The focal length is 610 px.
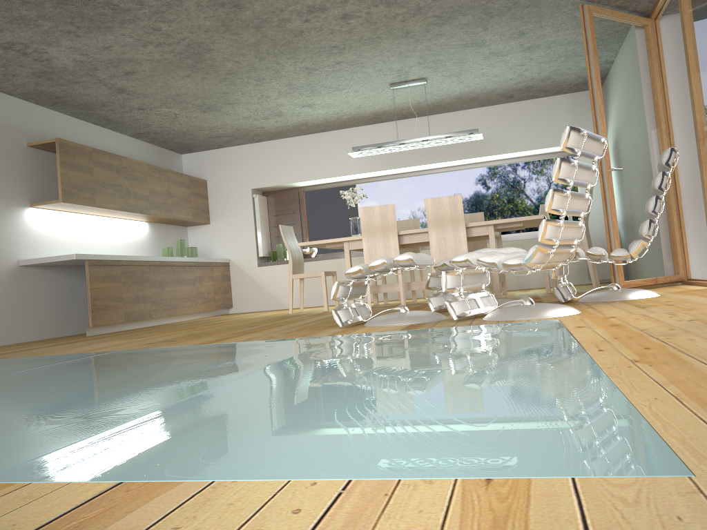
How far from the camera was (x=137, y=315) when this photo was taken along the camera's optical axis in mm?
6680

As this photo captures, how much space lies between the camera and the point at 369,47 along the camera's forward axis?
5712 millimetres

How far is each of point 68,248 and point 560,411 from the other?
6.53 meters

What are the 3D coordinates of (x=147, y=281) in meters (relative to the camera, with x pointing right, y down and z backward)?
(-2.34, 0.40, -6.93)

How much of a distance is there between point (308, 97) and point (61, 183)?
9.18 feet

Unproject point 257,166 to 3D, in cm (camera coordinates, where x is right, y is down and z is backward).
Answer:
(-139, -117, -893)

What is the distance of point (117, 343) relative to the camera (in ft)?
14.6

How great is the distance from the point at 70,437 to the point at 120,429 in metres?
0.10

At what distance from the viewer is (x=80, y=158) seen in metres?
6.44

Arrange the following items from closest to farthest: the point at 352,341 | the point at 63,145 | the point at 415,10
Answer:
1. the point at 352,341
2. the point at 415,10
3. the point at 63,145

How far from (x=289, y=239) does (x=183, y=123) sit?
2084 mm

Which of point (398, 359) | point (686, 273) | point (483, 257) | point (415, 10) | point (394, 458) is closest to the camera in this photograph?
point (394, 458)

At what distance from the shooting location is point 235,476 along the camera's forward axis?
3.07ft

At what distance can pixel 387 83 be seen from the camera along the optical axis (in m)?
6.78

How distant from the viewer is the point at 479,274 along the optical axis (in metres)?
3.82

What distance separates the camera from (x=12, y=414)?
1712 millimetres

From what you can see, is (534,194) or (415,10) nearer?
(415,10)

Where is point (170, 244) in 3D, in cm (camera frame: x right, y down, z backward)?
(-260, -3, -867)

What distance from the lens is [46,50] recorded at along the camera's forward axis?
202 inches

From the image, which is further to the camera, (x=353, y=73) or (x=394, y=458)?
(x=353, y=73)

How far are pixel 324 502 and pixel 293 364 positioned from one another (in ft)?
4.84

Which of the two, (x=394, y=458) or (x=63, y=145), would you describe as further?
(x=63, y=145)

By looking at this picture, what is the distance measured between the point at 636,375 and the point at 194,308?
7006mm
